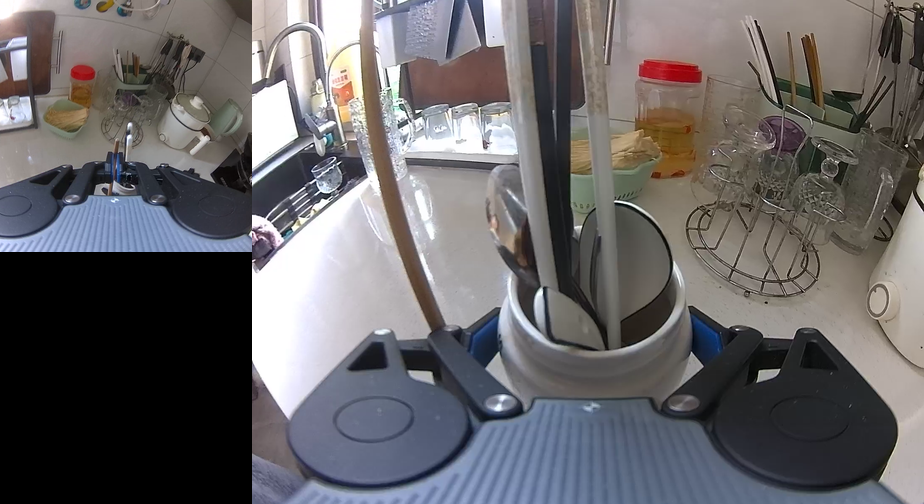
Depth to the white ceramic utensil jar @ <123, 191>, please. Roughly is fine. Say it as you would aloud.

Two hundred ninety-two millimetres

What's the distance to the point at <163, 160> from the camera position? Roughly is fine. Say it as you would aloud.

Five hundred forty millimetres

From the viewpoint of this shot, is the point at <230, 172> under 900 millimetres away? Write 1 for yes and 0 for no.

1

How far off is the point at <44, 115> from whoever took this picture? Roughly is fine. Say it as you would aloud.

Four hundred fifteen millimetres

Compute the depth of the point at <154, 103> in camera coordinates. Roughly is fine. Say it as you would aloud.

Five hundred sixty-eight millimetres

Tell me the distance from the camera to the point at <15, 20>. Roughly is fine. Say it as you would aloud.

Two hundred forty-eight millimetres

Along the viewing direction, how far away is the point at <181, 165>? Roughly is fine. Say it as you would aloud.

Five hundred fifty-one millimetres

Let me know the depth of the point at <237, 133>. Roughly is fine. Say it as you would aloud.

Eight hundred forty-nine millimetres

